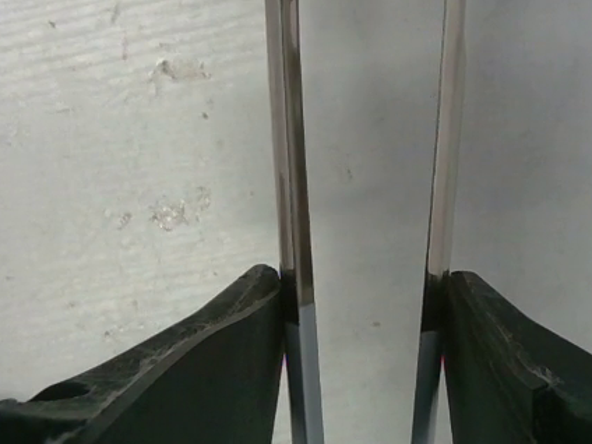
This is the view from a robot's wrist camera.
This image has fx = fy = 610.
pixel (171, 317) observed depth: 0.207 metres.
further back: pixel (386, 13) or pixel (356, 383): Pixel (356, 383).
pixel (198, 218) range from camera: 0.195 metres.
